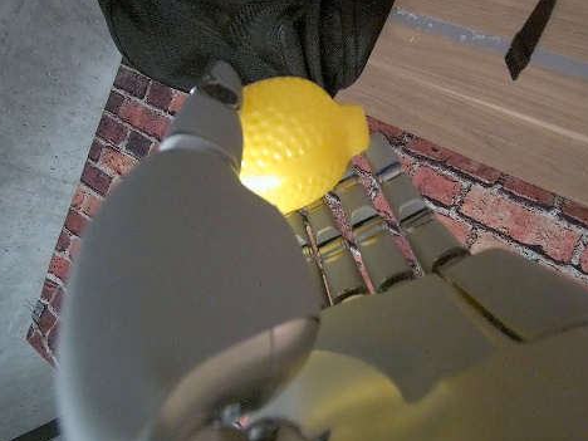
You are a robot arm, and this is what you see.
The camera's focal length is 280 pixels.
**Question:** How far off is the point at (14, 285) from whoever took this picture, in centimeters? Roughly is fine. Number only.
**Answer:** 98

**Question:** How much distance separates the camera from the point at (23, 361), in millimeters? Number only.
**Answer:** 1118

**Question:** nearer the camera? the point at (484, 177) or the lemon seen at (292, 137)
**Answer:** lemon seen at (292, 137)

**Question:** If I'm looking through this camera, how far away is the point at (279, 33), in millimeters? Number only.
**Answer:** 247

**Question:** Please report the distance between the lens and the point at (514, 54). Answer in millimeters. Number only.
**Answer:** 267

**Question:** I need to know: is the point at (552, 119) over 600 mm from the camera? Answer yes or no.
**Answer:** No.

